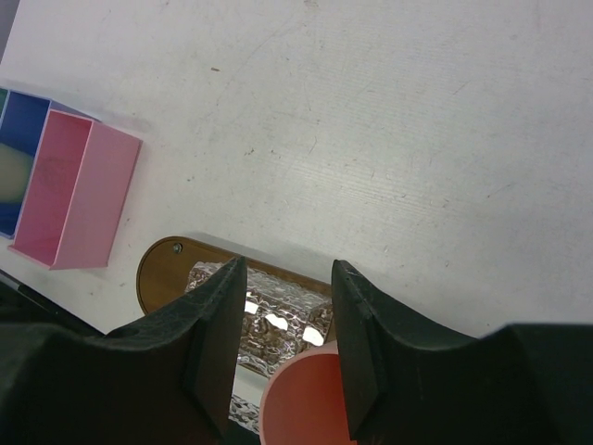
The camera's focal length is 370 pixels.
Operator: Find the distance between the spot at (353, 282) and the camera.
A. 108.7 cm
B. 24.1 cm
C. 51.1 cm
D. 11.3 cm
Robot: D
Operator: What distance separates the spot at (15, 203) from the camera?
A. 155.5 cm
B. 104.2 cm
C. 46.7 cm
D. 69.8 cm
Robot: C
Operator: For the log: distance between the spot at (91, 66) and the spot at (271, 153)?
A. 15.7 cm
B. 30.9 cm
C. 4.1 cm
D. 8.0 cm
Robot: B
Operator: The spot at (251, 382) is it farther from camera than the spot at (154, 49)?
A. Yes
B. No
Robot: B
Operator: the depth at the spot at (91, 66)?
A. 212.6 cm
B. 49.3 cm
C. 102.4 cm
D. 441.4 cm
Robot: B
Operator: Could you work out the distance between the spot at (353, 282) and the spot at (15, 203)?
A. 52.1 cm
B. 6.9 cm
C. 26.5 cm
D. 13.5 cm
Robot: A
